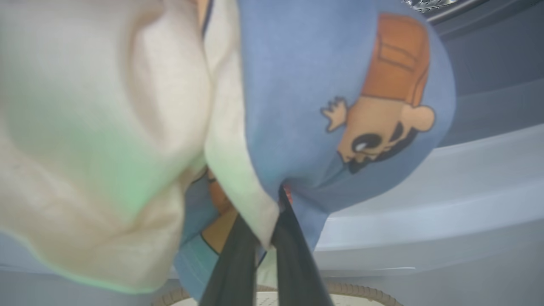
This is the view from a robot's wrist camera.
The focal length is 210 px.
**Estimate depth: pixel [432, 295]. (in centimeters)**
32.6

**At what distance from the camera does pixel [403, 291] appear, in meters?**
0.320

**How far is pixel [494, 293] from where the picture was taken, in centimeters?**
34.3

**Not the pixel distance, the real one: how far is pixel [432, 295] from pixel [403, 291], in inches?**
2.3

